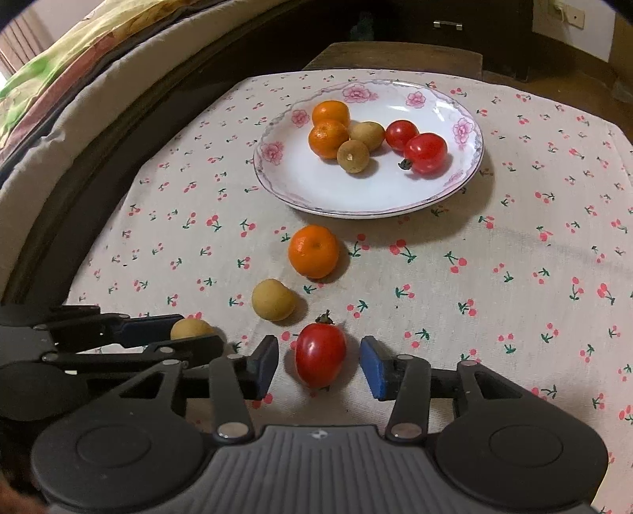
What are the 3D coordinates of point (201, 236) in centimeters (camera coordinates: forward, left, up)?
(24.3, 10.3, 3.4)

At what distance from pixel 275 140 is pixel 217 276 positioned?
0.132 metres

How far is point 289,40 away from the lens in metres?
0.479

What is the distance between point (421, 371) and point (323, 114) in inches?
9.05

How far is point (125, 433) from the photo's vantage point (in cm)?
4.7

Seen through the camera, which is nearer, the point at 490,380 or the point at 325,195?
the point at 490,380

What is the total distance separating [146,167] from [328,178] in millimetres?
246

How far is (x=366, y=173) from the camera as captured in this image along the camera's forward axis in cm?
22.5

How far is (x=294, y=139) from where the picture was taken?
0.832ft

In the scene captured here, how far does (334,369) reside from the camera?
0.137 m

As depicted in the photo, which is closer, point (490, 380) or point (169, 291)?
point (490, 380)

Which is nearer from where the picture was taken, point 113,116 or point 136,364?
point 136,364

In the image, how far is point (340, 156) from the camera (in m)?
0.213

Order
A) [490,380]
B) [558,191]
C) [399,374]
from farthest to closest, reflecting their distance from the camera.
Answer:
[558,191] → [399,374] → [490,380]

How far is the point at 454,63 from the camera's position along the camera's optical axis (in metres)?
0.317

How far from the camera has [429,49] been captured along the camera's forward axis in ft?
1.153

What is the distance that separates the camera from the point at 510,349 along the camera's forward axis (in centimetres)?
14.5

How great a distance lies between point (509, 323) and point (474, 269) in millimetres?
43

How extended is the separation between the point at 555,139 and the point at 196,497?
1.161 ft

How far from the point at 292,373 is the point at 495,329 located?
127mm

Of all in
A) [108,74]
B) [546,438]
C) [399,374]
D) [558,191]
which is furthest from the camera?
[108,74]

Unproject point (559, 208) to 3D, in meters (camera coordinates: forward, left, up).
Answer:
(0.172, -0.191, 0.053)

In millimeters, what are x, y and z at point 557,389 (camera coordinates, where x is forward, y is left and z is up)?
(124, -143, -69)
